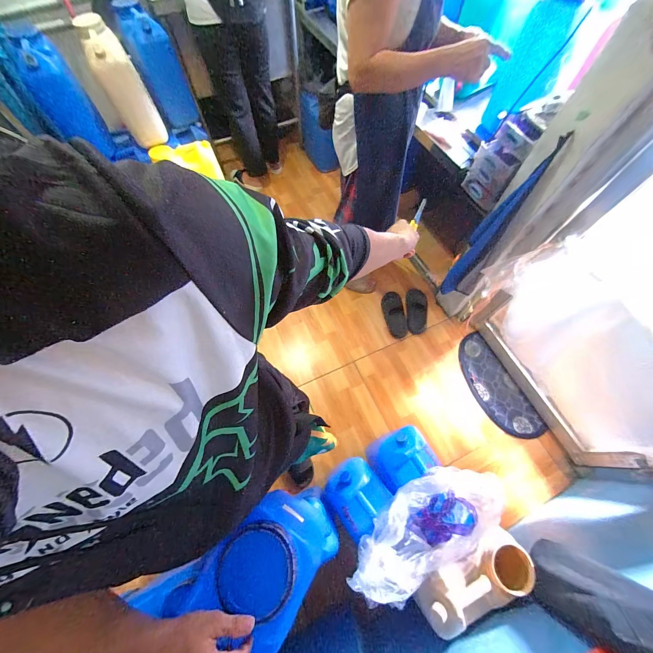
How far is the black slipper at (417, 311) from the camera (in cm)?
144.7
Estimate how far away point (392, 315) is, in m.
1.45
